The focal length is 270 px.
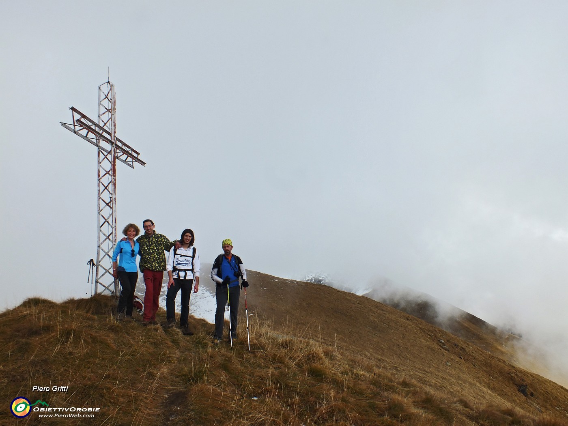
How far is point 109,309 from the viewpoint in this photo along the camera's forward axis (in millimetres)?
7926

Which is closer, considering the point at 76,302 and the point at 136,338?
the point at 136,338

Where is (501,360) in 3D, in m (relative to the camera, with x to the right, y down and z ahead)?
(23.86, 16.15, 29.66)

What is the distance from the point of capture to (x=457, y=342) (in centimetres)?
2886

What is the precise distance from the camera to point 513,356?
4934 cm

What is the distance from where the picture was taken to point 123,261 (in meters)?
7.20

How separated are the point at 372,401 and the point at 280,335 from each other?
6182 millimetres

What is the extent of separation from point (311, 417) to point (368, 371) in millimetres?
4059

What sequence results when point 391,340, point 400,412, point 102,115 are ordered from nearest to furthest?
point 400,412, point 102,115, point 391,340

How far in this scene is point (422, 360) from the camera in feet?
67.5

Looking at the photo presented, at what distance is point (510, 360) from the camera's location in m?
45.7

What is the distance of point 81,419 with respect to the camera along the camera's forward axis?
142 inches

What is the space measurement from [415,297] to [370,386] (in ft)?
238

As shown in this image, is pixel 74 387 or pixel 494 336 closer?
pixel 74 387

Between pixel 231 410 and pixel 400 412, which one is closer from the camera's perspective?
pixel 231 410

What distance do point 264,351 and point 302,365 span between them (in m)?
0.99

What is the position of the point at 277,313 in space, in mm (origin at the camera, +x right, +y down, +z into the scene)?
(-499, 7961, 21406)

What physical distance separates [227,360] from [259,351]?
0.98 metres

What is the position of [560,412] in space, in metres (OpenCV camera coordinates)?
(22.27, 16.04, 21.72)

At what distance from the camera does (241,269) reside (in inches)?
291

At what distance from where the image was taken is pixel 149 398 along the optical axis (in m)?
4.27

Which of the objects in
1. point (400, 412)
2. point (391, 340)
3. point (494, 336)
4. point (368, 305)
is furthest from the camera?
point (494, 336)

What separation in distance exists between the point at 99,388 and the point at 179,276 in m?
3.30
